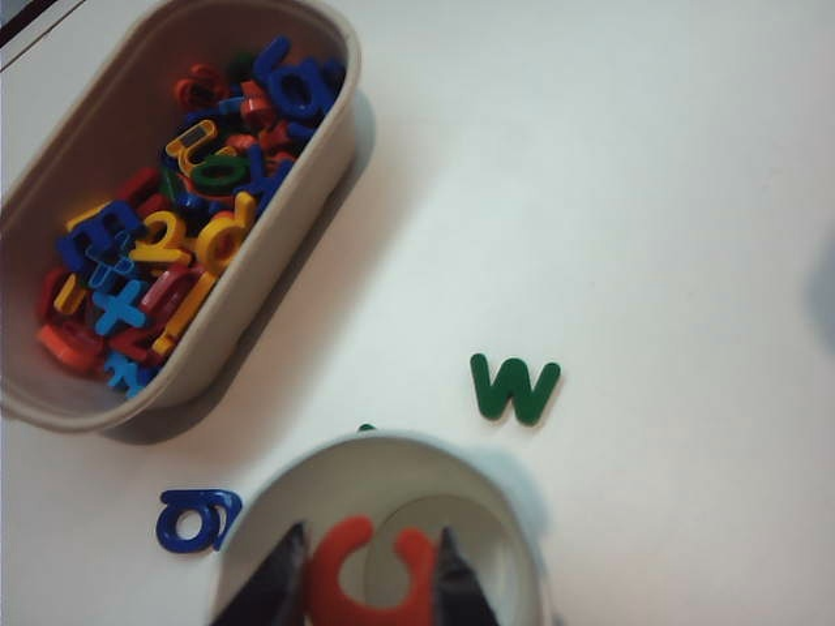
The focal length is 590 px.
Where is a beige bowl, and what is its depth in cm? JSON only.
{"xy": [255, 283], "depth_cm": 22.1}
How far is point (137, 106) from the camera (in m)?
0.258
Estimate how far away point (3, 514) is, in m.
0.243
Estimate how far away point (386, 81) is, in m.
0.275
